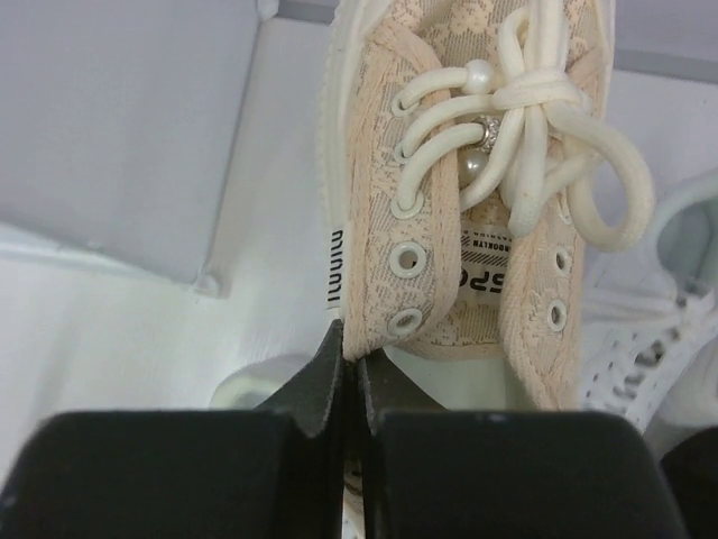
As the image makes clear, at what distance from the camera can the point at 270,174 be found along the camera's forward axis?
1.406 feet

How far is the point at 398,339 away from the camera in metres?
0.120

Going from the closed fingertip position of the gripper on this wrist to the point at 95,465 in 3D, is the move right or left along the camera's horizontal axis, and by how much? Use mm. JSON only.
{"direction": "left", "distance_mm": 17}

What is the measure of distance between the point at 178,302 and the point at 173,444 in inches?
16.17

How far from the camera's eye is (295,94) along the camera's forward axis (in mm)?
442

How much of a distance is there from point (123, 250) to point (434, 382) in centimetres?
22.7

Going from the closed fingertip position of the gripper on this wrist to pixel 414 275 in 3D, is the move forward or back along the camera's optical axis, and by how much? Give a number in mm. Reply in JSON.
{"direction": "back", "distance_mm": 30}

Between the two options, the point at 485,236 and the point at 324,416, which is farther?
the point at 485,236

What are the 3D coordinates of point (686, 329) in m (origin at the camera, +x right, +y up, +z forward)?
(0.208, -0.037, 0.273)

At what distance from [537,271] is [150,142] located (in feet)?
0.877

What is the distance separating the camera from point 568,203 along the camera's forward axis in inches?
5.25

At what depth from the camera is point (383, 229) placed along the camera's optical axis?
12.0 centimetres

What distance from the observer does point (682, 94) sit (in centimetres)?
41.1

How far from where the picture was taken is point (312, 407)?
0.078 meters

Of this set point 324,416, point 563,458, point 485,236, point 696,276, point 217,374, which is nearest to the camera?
point 563,458

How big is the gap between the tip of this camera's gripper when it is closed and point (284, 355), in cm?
26.1

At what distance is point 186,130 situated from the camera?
340 mm

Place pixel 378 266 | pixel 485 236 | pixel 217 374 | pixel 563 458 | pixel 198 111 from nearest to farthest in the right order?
1. pixel 563 458
2. pixel 378 266
3. pixel 485 236
4. pixel 198 111
5. pixel 217 374

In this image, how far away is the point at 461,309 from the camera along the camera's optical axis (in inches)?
5.77

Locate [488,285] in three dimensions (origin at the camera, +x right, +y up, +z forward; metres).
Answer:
(0.044, -0.005, 0.146)

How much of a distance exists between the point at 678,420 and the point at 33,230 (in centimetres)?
44.4

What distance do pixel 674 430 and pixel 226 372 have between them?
14.85 inches

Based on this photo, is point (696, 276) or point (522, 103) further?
point (696, 276)

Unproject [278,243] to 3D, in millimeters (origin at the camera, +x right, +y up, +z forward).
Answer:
(-74, 26, 416)

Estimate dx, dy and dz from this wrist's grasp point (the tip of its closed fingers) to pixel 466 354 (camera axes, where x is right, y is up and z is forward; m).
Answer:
(0.038, -0.007, -0.003)
